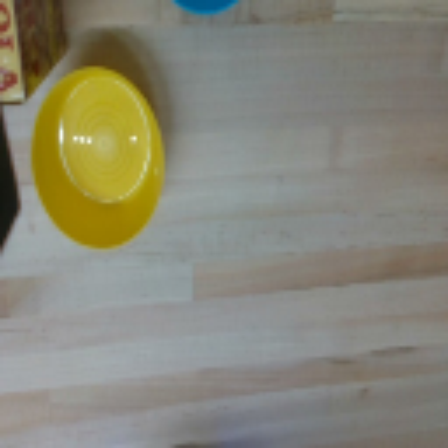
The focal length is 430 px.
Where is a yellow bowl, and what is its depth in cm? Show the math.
Position in the image: (103, 155)
Endpoints: (33, 157), (162, 157)
Size in pixels = 162 - 33 = 129 px
True size: about 11.4 cm
Depth = focal length * true size / size in pixels = 430 * 11.4 / 129 = 38.0 cm
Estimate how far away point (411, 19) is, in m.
0.425
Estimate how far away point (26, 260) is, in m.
0.443
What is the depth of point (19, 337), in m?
0.467
